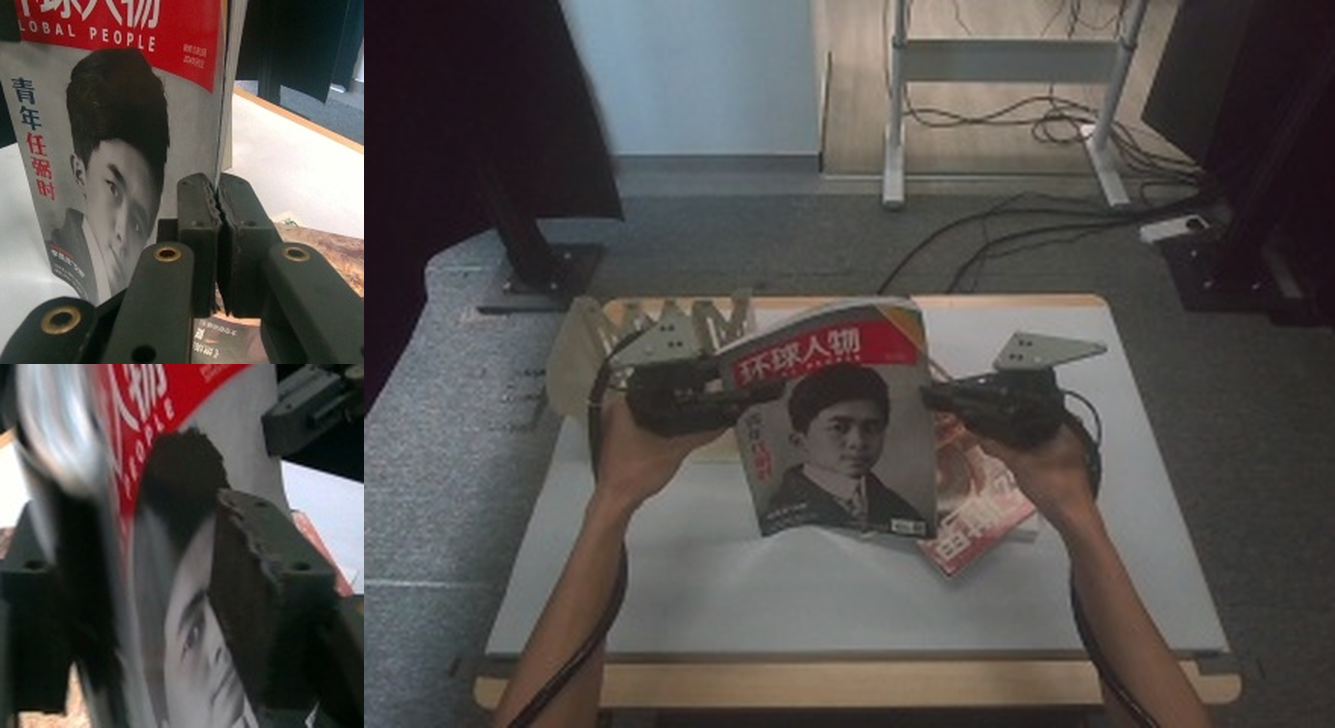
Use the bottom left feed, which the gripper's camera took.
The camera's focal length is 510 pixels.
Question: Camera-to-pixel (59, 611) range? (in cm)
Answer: Roughly 8.3 centimeters from the viewpoint.

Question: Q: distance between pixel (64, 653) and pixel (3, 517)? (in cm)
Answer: ~40.1 centimeters

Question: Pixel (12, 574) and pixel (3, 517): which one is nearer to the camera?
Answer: The nearer one is pixel (12, 574).

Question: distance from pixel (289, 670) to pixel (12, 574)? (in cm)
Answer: ~4.8 centimeters

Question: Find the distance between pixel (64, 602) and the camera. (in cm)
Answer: It's roughly 8.2 centimeters from the lens.

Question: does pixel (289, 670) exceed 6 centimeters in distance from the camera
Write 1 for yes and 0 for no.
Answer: 1

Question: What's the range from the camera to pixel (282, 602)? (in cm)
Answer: Pixel (282, 602) sits about 8.4 centimeters away.

